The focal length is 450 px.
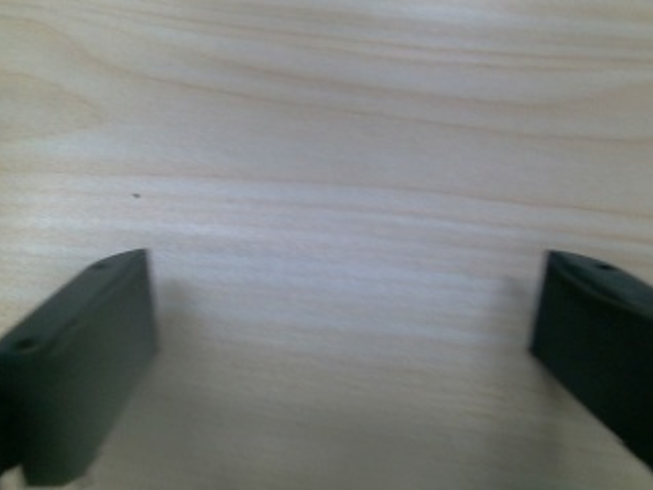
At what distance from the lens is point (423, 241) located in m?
0.111

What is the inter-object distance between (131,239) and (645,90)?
142mm

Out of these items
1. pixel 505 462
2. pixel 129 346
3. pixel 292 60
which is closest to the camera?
pixel 129 346

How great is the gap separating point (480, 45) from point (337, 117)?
0.047 metres

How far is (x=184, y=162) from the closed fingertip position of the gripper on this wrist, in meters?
0.048

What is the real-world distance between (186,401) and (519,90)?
0.117 meters

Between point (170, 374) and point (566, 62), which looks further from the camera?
point (566, 62)

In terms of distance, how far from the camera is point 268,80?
12.0 centimetres

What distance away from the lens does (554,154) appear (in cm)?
11.8

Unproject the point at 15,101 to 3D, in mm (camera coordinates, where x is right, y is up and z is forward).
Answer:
(-84, 39, 115)

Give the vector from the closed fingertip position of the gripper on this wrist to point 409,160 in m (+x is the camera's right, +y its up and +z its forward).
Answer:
(0.018, 0.028, 0.003)

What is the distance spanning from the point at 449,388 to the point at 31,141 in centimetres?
12.2

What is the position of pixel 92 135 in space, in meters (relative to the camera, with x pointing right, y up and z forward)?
(-0.062, 0.029, 0.113)

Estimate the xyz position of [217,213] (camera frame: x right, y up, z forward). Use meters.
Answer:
(-0.027, 0.008, 0.110)

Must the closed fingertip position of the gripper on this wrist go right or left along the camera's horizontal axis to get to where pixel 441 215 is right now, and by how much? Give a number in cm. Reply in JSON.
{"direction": "right", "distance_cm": 2.6}

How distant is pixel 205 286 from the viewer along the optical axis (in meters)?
0.105

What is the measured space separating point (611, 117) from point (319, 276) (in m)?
0.090

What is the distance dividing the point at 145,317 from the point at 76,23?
0.307 feet

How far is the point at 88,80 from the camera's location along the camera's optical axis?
11.7 centimetres

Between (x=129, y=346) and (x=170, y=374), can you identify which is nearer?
(x=129, y=346)

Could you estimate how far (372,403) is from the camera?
10.0cm

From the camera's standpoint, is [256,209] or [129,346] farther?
[256,209]

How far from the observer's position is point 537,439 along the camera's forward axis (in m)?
0.101

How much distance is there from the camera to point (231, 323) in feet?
0.339

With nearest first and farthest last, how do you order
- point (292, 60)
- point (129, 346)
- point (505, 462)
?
1. point (129, 346)
2. point (505, 462)
3. point (292, 60)

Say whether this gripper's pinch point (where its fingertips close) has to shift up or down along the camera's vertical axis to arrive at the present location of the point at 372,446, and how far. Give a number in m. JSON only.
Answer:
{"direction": "down", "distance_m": 0.038}

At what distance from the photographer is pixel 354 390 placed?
0.330ft
